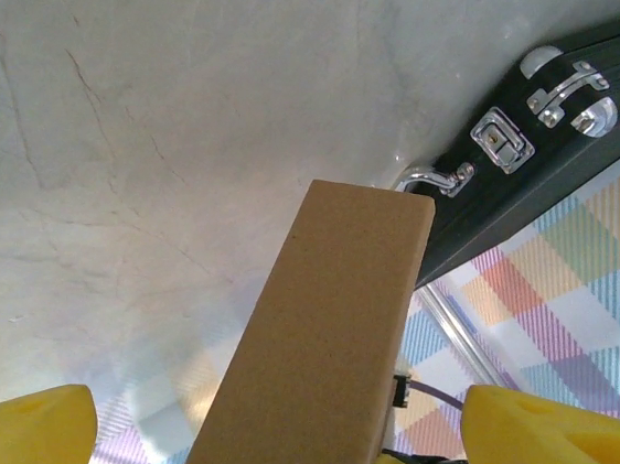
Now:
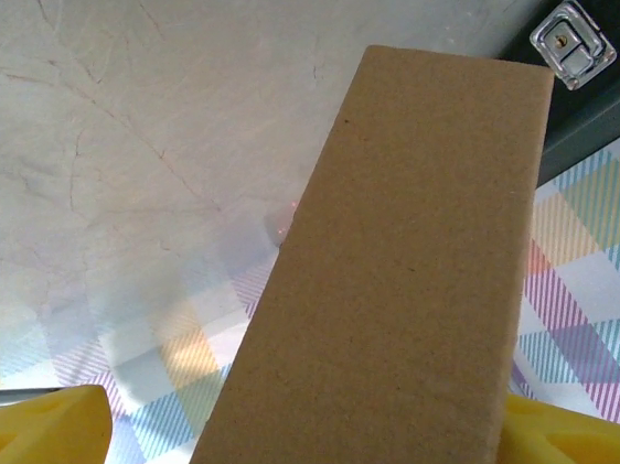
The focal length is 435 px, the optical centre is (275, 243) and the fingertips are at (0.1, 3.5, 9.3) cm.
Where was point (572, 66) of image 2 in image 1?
[503, 156]
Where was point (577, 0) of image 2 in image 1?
[500, 109]
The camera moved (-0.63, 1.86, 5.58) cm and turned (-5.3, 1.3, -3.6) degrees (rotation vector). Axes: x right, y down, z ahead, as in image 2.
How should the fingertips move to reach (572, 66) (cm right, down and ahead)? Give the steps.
Same point in image 1: (503, 156)
Lens distortion: small
With the camera's turn undone = (503, 156) rotated by (5.3, -1.3, 3.6) degrees = (502, 129)
Disparity in x = 502 - 572 = -70 px
Pixels from centre = 502 - 275 = 227 px
Depth = (focal length * move right - pixels from centre * move ahead) / disparity = (435 * (-0.63) - 227 * 5.58) / (-70) = (-274.05 - 1266.66) / (-70) = -1540.71 / (-70) = 22.0 cm
Right of the camera: about 15.2 cm
Down from the camera: about -9.1 cm
From the fingertips = (right, down, depth) - fingertips = (15.2, -9.1, 22.0) - (0.1, 3.5, 9.3) = (15.1, -12.6, 12.7) cm
Between the fingers? no
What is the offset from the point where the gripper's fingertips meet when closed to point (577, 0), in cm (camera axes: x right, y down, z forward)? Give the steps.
Same point in image 1: (500, 109)
Lens distortion: small
With the camera's turn undone = (500, 109) rotated by (5.3, -1.3, 3.6) degrees = (504, 80)
Disparity in y = 80 - 0 = 80 px
Pixels from centre = 80 - 243 = -163 px
Depth = (focal length * move down - pixels from centre * move ahead) / disparity = (435 * 1.86 - (-163) * 5.58) / 80 = (809.1 - (-909.54)) / 80 = 1718.64 / 80 = 21.5 cm
Right of the camera: about 15.1 cm
Down from the camera: about -12.2 cm
From the fingertips = (right, down, depth) - fingertips = (15.1, -12.2, 21.5) - (0.1, 3.5, 9.3) = (15.0, -15.7, 12.2) cm
Between the fingers? no
